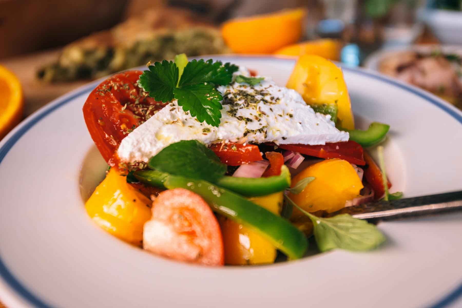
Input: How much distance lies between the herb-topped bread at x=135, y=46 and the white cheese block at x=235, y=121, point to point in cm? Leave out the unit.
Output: 21.9
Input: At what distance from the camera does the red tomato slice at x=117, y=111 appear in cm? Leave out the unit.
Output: 25.0
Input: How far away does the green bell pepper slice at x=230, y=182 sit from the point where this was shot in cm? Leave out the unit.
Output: 22.2
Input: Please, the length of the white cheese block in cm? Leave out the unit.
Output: 9.6
